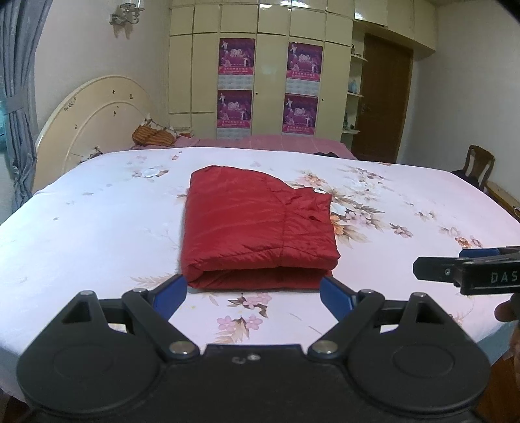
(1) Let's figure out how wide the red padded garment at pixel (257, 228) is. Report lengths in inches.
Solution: Something like 9 in.
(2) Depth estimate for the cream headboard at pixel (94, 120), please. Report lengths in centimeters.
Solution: Close to 118 cm.
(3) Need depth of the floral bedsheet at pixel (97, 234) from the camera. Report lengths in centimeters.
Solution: Around 40 cm.
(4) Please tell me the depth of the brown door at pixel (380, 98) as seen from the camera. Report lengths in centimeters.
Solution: About 278 cm from the camera.
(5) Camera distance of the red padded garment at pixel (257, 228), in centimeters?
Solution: Somewhere near 33 cm.
